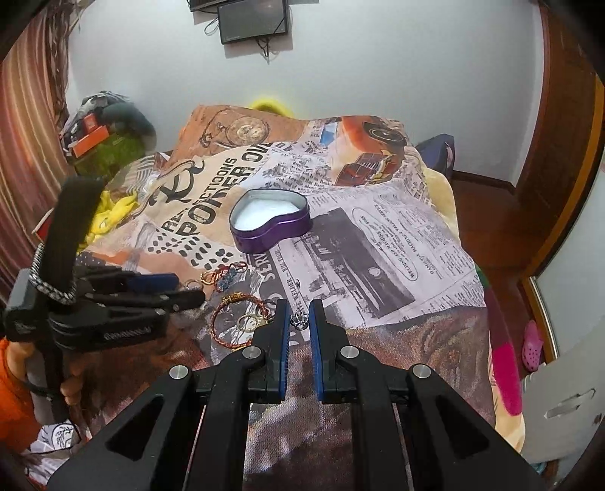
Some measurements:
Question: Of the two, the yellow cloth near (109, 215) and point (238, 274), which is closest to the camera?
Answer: point (238, 274)

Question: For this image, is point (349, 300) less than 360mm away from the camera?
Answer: yes

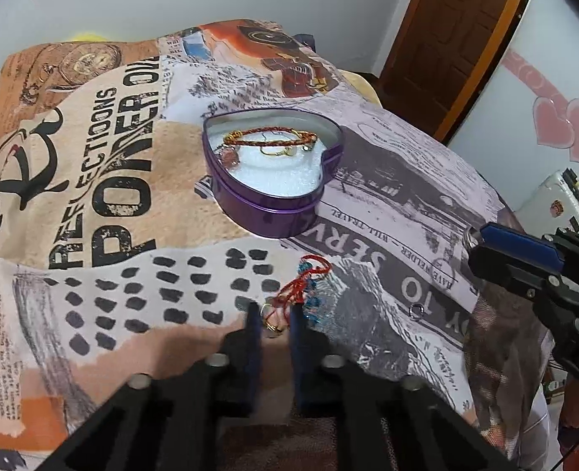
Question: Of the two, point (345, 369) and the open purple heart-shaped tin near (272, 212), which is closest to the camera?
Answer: point (345, 369)

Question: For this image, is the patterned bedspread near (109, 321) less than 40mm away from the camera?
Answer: no

